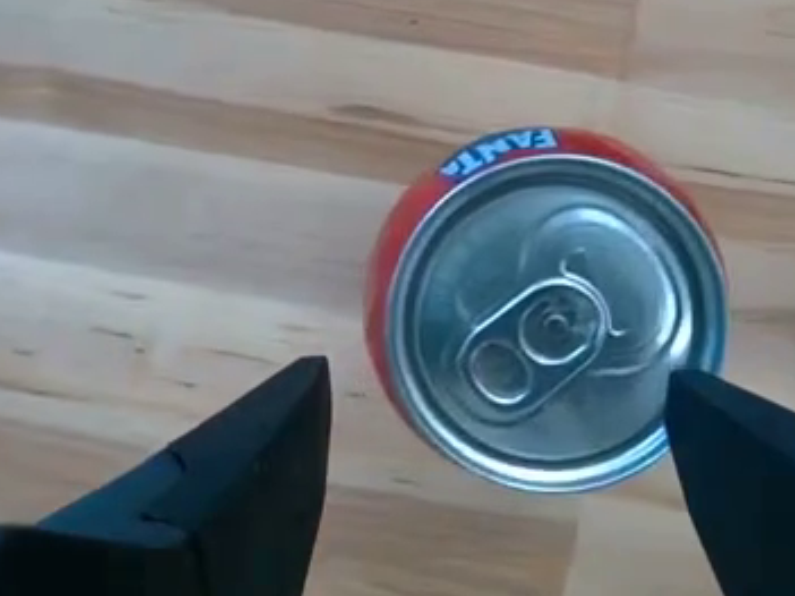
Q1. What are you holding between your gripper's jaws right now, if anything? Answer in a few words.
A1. Nothing held yet

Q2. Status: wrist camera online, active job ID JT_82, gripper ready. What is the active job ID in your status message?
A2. The active job ID is JT_82.

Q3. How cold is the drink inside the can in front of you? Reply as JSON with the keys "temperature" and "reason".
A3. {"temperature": null, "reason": "I can't tell the drink's temperature from a photo."}

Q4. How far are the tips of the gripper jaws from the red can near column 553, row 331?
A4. Around 1 inch.

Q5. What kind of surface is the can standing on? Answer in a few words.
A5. A wooden surface

